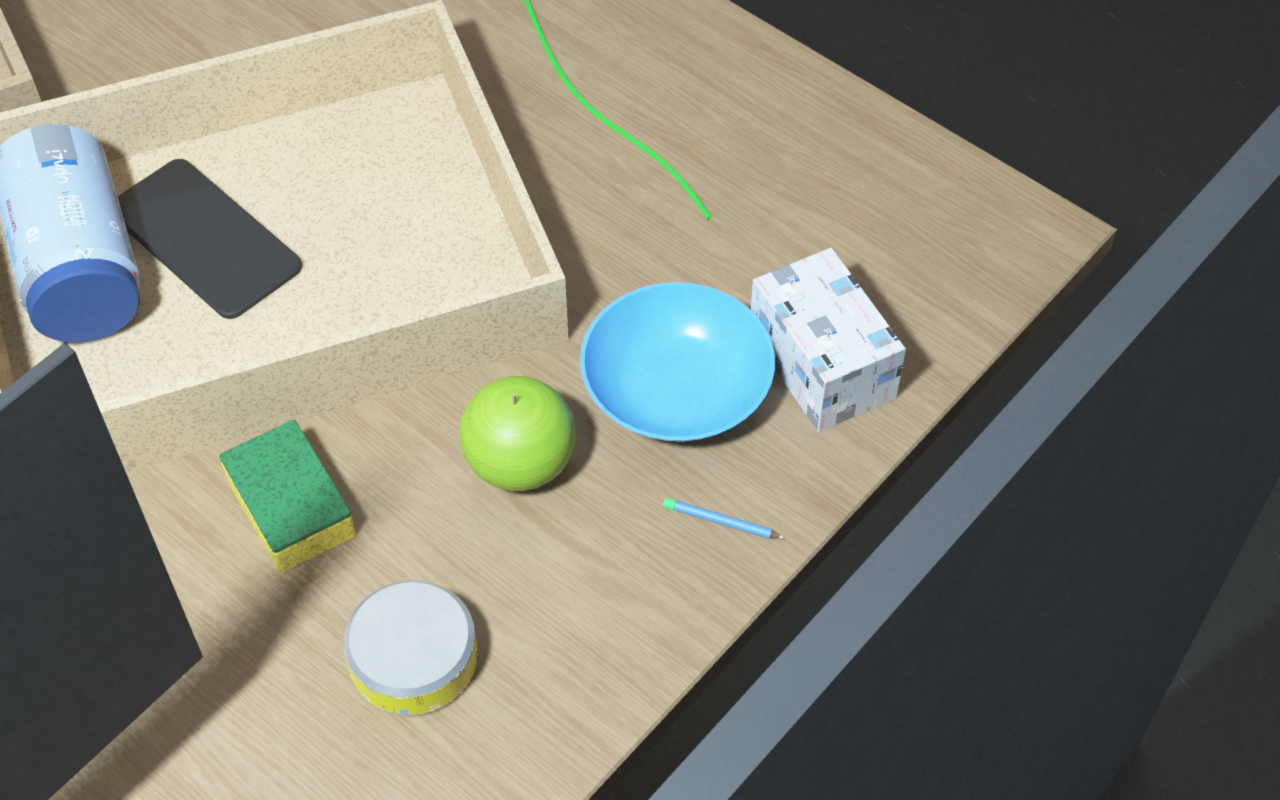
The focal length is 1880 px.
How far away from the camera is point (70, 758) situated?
3.587 feet

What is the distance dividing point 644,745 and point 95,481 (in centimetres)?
42.8

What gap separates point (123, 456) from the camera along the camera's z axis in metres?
1.32

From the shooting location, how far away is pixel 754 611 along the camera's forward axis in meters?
1.27

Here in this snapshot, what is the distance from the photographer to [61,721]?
41.85 inches

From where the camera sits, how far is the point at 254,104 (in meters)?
1.50

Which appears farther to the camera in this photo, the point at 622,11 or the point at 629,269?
the point at 622,11

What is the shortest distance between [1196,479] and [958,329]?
1.006 feet

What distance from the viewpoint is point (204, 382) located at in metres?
1.28

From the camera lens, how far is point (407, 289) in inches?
55.92

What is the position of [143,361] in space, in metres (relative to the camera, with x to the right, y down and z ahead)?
(-0.365, -0.028, 1.382)

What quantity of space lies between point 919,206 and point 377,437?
0.46 meters

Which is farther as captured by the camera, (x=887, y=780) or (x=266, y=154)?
(x=266, y=154)

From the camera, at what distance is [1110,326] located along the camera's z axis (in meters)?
0.74

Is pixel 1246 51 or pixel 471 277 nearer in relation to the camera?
pixel 471 277

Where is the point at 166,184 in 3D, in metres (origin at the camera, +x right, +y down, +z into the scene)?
(-0.370, -0.168, 1.469)

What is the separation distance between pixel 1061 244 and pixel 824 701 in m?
0.86
